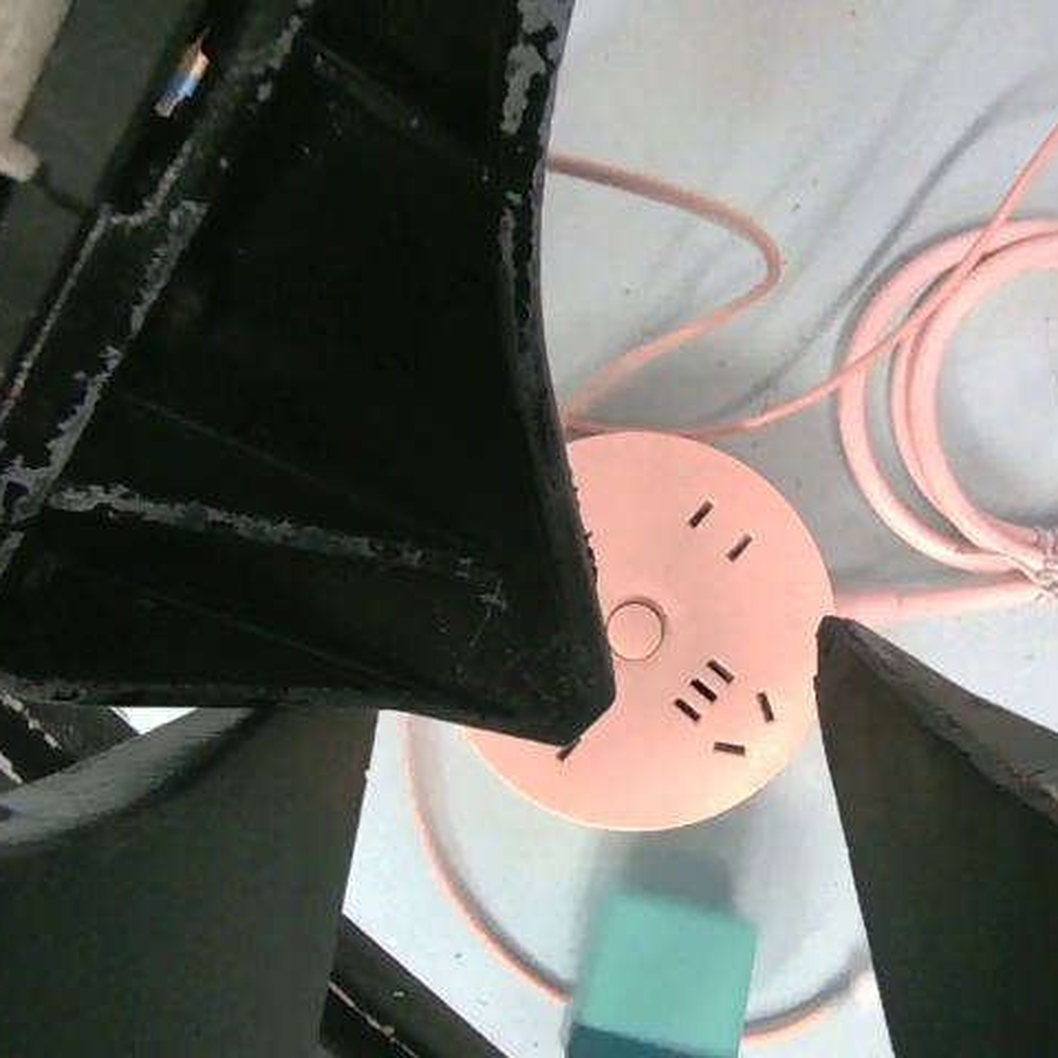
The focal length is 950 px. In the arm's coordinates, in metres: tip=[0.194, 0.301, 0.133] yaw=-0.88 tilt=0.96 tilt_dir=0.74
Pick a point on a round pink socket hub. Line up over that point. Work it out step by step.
Round pink socket hub: at (704, 549)
Spot straight below the gripper: (595, 641)
Offset right in the image ≈ 0.020 m
Offset up in the image ≈ 0.020 m
Image right, in the arm's axes = (cos(yaw), sin(yaw)) = (cos(-0.88), sin(-0.88)) = (0.637, -0.771)
Image up, in the arm's axes = (-sin(yaw), cos(yaw)) = (0.771, 0.637)
Move = offset right × image right + offset up × image up = 0.020 × (0.637, -0.771) + 0.020 × (0.771, 0.637) = (0.028, -0.003) m
Target = tip + move = (0.194, 0.301) + (0.028, -0.003) = (0.222, 0.298) m
Length of the move = √(0.028² + (-0.003)²) = 0.028 m
Already lined up (within 0.02 m)? 0.028 ≥ 0.02, so no
